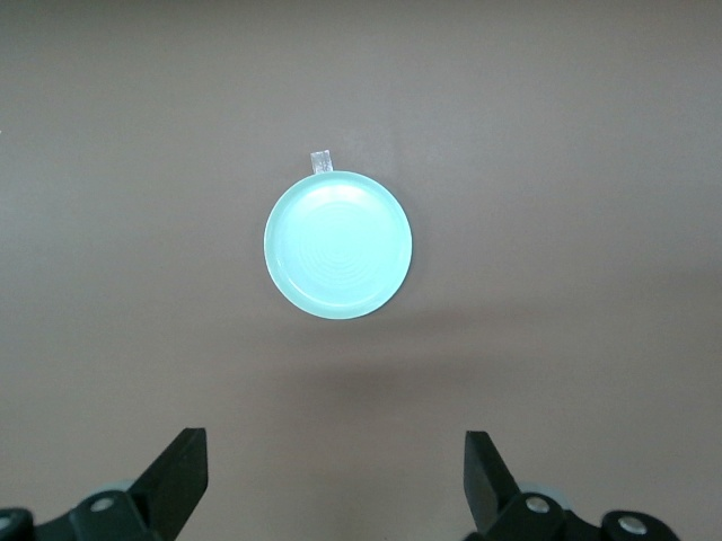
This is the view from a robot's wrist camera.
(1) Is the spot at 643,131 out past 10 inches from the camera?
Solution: yes
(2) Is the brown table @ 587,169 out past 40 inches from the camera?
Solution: no
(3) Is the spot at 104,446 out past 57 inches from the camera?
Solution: no
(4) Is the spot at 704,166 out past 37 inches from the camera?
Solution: no
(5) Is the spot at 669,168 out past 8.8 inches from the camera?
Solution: yes
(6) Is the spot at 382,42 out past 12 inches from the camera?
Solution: yes
